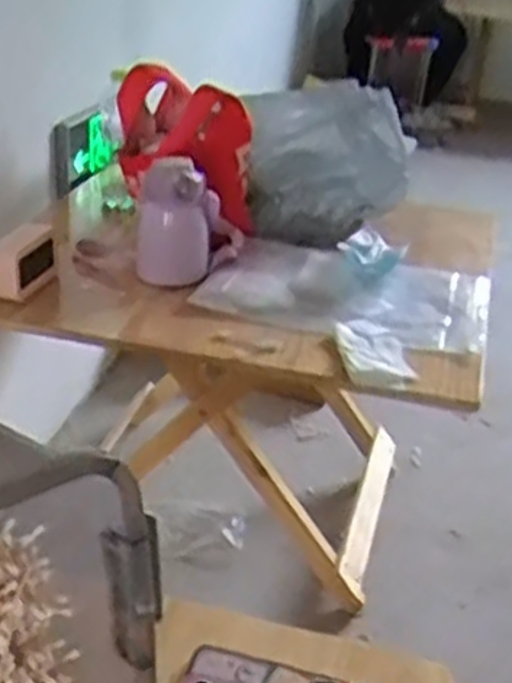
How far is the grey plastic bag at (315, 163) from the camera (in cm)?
160.7
